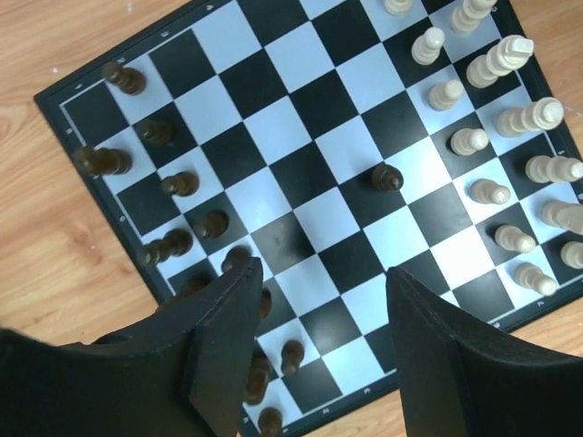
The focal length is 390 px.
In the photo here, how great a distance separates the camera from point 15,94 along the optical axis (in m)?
0.275

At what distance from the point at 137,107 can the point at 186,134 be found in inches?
1.35

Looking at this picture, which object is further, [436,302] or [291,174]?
[291,174]

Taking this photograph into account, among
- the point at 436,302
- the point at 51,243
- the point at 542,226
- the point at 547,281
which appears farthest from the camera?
the point at 51,243

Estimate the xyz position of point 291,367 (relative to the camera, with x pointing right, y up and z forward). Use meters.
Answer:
(0.001, -0.090, 0.236)

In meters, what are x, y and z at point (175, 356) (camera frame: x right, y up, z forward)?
(-0.019, -0.022, 0.065)

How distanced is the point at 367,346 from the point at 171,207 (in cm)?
15.6

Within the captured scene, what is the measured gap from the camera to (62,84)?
0.255m

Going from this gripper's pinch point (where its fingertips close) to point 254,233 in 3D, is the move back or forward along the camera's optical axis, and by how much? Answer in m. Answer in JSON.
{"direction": "forward", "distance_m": 0.105}

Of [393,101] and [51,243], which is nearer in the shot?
[393,101]

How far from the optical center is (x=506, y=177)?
0.765ft

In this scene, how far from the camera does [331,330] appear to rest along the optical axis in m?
0.257

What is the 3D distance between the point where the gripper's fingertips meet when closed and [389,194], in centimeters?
11.1

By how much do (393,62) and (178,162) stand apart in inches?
5.71

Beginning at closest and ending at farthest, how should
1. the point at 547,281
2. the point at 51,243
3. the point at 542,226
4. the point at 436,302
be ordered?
the point at 436,302 → the point at 547,281 → the point at 542,226 → the point at 51,243

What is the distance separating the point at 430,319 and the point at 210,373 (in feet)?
0.162

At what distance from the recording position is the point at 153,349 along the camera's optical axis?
6.4 cm

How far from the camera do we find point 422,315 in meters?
0.089

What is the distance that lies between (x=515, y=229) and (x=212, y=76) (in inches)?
8.10

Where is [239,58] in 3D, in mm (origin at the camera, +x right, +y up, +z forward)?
(-31, 97, 241)

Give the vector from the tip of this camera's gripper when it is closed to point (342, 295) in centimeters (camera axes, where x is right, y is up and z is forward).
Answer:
(2.2, -3.0, 10.4)

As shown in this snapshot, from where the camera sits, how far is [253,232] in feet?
0.831

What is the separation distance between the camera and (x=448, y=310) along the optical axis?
0.305 ft

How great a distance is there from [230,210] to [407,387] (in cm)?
17.5

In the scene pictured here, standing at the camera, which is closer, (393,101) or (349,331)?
(393,101)

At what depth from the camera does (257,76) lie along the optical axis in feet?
0.792

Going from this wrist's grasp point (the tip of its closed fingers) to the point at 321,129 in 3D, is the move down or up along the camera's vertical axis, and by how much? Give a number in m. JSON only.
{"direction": "up", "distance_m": 0.074}
